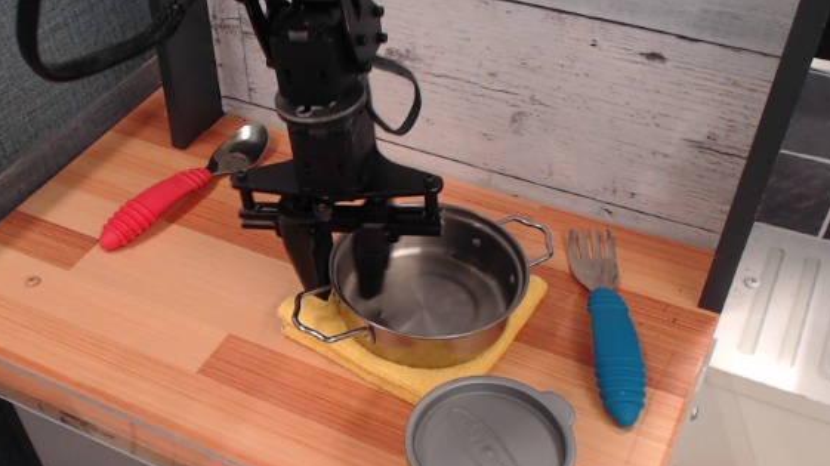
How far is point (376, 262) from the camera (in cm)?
43.5
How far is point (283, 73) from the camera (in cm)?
38.0
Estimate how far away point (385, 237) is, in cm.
42.6
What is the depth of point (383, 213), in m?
0.424
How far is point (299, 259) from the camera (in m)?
0.445
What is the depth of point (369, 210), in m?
0.426
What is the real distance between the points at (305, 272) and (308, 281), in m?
0.006
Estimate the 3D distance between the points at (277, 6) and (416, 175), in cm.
9.7
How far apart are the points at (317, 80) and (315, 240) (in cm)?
9.4
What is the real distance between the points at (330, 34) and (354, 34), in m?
0.010
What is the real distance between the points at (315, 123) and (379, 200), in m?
0.059
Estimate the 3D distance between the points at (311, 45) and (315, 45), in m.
0.002
